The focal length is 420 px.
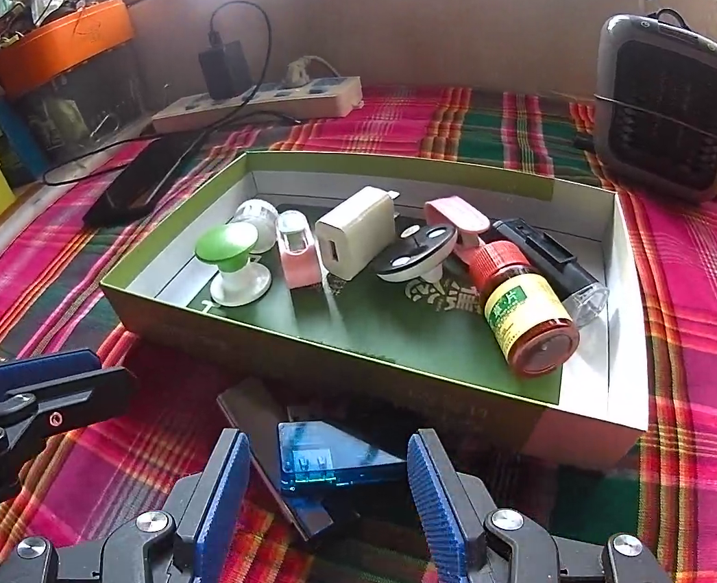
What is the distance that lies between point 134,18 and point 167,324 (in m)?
0.596

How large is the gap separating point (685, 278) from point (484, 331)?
5.64 inches

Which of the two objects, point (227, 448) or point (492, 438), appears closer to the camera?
point (227, 448)

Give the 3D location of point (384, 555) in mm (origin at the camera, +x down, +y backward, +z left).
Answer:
(87, -121, -10)

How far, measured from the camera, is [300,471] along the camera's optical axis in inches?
4.98

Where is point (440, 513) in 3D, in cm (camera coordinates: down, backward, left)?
(4.7, -8.1, -1.9)

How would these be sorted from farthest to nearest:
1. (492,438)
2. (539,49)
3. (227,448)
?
(539,49)
(492,438)
(227,448)

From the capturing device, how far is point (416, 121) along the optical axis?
14.85 inches

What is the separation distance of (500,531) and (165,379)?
0.167 metres

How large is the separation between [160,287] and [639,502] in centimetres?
25.8

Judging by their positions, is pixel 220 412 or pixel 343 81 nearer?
pixel 220 412

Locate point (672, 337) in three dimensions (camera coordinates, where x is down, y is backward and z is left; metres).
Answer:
(0.018, -0.170, -0.160)

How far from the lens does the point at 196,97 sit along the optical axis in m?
0.489

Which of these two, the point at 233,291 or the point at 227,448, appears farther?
the point at 233,291

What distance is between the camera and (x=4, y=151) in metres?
0.429

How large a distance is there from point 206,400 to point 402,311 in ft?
0.324

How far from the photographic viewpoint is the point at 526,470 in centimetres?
13.7

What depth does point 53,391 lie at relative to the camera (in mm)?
113

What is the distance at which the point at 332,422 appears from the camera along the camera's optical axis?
0.474ft

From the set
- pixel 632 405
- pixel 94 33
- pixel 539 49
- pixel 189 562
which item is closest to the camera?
pixel 189 562

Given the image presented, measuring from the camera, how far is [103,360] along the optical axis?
0.198m

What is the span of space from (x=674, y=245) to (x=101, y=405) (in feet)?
1.050

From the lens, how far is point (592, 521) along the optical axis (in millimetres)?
118
